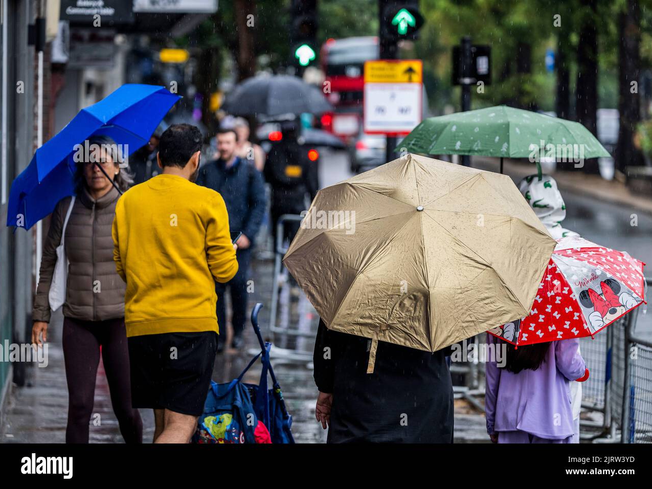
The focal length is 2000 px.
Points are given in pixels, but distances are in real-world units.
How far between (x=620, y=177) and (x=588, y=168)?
401cm

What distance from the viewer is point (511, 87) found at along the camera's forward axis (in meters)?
68.0

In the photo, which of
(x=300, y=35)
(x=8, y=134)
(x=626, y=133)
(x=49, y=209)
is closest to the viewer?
(x=49, y=209)

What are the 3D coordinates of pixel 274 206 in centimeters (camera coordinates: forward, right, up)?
(2625, -68, 49)

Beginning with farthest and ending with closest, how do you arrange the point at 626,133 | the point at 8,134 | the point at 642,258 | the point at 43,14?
the point at 626,133, the point at 642,258, the point at 43,14, the point at 8,134

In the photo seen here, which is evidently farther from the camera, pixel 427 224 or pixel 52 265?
pixel 52 265

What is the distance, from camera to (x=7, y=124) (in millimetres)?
15033

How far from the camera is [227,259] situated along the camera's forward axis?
941 centimetres

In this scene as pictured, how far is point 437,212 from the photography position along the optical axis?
7.67 m

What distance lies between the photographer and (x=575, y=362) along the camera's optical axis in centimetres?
913

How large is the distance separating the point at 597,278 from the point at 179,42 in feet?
182

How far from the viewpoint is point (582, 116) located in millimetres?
63399

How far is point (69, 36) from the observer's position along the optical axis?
28.4 metres

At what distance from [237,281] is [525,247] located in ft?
36.2

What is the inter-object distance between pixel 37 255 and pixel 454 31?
52.3 m

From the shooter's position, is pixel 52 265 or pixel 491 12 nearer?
pixel 52 265

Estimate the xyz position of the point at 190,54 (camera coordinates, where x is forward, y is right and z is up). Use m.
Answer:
(75.63, -5.13, 7.17)

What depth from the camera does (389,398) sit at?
26.0 ft

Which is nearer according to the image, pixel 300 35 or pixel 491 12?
pixel 300 35

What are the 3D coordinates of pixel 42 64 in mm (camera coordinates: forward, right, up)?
(20206, -2865, 1818)

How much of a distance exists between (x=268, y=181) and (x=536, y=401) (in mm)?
17386

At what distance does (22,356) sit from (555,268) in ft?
25.8

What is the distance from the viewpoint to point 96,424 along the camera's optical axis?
13580mm
